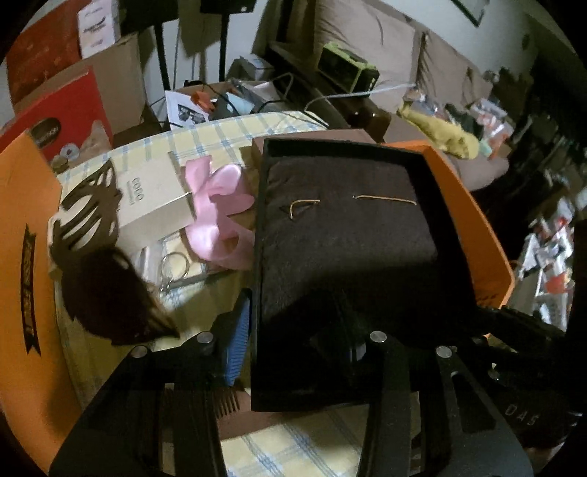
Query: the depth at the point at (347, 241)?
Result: 14.5 cm.
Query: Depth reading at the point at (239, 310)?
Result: 9.7 cm.
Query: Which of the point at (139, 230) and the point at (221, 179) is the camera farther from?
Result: The point at (221, 179).
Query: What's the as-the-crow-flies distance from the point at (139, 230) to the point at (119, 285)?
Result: 3.7 cm.
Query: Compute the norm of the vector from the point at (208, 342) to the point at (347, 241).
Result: 10.5 cm.
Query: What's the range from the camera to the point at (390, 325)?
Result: 12.1 cm.
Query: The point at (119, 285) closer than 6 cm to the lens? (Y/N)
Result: N.
